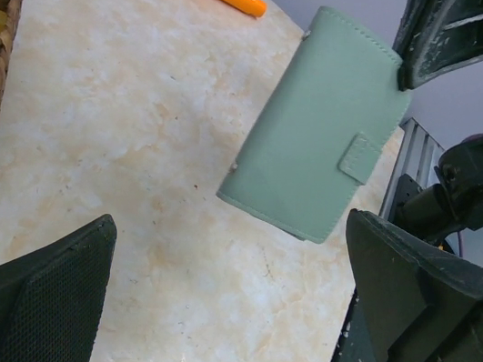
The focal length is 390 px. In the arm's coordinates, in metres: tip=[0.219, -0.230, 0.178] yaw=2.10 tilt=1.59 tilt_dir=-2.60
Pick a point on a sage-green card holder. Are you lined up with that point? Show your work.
Sage-green card holder: pixel (336, 106)
Going straight down, the gripper lands at: (109, 344)
Gap right in the image: about 0.042 m
Gap up in the image: about 0.066 m
Image right, in the arm's axes = (cos(yaw), sin(yaw)) = (cos(2.10), sin(2.10)) = (-0.505, 0.863)
Image up, in the arm's axes = (-sin(yaw), cos(yaw)) = (-0.863, -0.505)
Move = gap right * image right + gap up * image up = 0.042 * (-0.505, 0.863) + 0.066 * (-0.863, -0.505) = (-0.078, 0.003) m
Goal = tip + move = (0.219, -0.230) + (-0.078, 0.003) = (0.141, -0.227) m
Distance to move = sqrt((-0.078)^2 + 0.003^2) = 0.078 m
Lined up (within 0.02 m)? 0.078 >= 0.02, so no
